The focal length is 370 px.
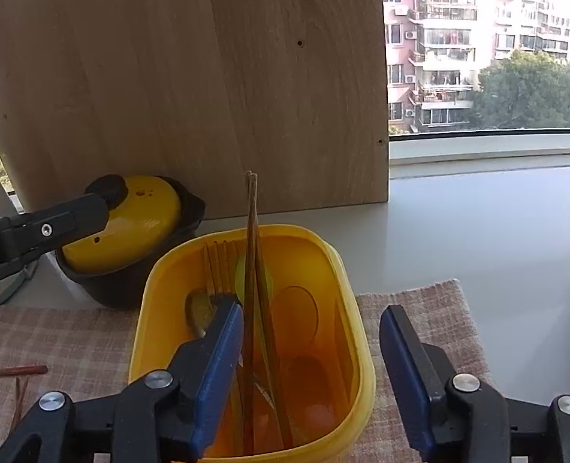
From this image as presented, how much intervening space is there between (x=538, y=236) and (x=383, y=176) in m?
0.209

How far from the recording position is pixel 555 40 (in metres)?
0.387

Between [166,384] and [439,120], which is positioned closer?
[166,384]

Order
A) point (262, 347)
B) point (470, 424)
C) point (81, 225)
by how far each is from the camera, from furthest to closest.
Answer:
point (262, 347), point (81, 225), point (470, 424)

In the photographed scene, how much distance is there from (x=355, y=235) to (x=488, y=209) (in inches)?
7.03

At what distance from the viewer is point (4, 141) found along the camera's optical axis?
410 millimetres

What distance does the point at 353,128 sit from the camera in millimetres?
399

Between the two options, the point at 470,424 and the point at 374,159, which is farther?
the point at 374,159

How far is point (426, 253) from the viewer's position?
1.249 feet

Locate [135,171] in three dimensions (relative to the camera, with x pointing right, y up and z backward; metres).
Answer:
(-0.192, 0.074, -0.439)

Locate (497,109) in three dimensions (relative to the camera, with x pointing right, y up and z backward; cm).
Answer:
(32.4, 18.4, -47.4)

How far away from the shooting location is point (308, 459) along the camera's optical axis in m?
0.125

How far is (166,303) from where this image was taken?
219 millimetres

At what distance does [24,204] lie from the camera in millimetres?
479

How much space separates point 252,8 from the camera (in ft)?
1.046

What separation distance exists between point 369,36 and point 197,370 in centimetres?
35.6

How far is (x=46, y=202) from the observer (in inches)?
18.60

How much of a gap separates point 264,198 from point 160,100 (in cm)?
17.5

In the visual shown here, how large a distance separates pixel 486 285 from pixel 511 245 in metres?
0.074

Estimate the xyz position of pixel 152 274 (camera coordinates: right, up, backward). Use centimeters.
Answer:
(-8.1, -2.7, -21.5)

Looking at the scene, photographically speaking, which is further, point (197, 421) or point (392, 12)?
point (392, 12)

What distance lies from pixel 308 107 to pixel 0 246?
346 mm

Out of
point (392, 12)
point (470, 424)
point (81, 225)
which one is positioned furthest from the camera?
point (392, 12)
